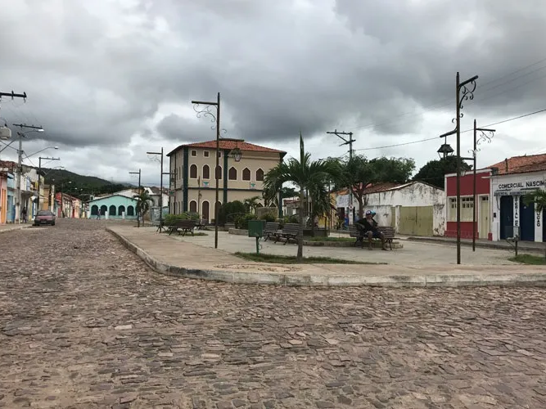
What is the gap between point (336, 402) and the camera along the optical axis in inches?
140

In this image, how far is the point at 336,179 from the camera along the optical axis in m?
12.8

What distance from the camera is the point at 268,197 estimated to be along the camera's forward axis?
536 inches

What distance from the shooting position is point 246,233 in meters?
27.6

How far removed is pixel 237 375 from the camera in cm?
409

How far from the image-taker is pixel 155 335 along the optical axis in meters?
5.28

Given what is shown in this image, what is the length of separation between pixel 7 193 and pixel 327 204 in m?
40.0

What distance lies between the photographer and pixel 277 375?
409 centimetres

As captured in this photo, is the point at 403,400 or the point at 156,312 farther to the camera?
the point at 156,312

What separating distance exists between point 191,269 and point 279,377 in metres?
6.15

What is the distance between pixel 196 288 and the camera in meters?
8.58

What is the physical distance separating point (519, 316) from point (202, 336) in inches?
174

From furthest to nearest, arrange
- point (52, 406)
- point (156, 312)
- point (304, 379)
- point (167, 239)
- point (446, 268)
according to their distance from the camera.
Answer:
point (167, 239) > point (446, 268) > point (156, 312) > point (304, 379) > point (52, 406)

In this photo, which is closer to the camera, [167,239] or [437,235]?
[167,239]

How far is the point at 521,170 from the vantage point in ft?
85.3

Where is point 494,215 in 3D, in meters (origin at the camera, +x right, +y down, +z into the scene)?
(12.27, 0.62, 27.28)

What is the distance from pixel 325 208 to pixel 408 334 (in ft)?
33.2

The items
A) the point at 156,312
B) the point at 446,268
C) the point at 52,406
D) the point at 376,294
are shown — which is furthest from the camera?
the point at 446,268

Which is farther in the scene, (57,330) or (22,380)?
(57,330)

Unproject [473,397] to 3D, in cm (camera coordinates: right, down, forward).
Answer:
(151, 146, 369)

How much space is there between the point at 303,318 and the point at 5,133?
30.4m

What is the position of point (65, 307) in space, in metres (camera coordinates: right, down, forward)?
(-2.84, 1.41, 6.66)

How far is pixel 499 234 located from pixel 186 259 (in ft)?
68.4
